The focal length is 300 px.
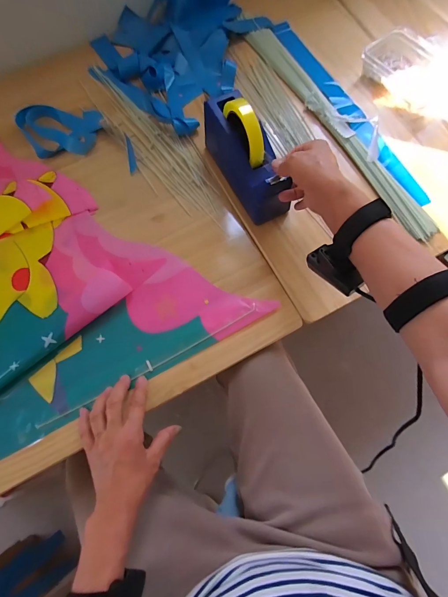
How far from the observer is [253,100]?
0.62 meters

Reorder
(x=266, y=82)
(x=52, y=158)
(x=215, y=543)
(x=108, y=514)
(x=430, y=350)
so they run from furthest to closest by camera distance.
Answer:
(x=266, y=82) > (x=52, y=158) > (x=215, y=543) > (x=108, y=514) > (x=430, y=350)

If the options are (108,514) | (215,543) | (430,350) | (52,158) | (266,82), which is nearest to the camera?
(430,350)

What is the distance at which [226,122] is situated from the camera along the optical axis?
482 mm

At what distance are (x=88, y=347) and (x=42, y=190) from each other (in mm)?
296

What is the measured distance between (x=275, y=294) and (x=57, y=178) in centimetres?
45.1

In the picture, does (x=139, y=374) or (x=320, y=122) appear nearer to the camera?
(x=139, y=374)

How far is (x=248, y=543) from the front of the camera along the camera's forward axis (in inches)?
14.83

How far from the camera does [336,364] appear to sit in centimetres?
94.2

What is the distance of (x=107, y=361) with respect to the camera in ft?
1.53

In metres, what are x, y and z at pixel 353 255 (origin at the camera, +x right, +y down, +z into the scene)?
(0.140, -0.046, 0.325)

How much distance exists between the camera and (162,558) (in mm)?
384

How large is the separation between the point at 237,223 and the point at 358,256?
0.849 ft

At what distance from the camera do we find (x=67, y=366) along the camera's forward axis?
18.43 inches

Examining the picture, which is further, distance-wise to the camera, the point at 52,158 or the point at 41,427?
the point at 52,158

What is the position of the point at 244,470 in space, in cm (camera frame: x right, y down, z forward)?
(3.0, 25.7, 45.1)

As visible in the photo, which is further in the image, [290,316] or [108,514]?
[290,316]

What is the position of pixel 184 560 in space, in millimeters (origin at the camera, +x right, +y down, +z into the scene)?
(-50, 330, 380)

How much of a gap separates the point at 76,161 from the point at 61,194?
83 mm

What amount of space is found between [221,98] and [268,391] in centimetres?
47.1

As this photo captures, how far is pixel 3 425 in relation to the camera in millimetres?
440

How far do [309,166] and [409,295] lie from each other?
0.610ft

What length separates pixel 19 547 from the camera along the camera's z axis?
673 mm
